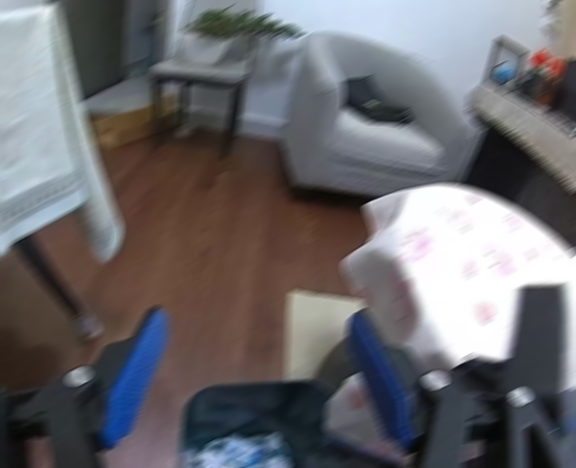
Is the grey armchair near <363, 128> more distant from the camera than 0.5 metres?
Yes.
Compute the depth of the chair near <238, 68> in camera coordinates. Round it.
1.3 metres.
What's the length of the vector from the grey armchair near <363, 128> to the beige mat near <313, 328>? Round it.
0.7 metres.
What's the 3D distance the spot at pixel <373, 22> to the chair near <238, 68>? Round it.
0.8 metres.
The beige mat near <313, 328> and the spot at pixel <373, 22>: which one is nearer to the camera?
The beige mat near <313, 328>.
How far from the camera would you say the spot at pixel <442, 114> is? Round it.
1.2 metres.
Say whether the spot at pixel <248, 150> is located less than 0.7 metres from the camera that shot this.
No.
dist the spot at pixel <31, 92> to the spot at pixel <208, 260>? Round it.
0.8 metres.
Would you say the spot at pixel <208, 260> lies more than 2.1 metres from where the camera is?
No.
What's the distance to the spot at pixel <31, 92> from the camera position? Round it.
0.3 metres.
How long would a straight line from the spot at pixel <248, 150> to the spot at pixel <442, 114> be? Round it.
1.0 metres.
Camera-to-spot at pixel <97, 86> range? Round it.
2.0 metres.
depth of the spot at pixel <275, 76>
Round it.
1.6 metres.
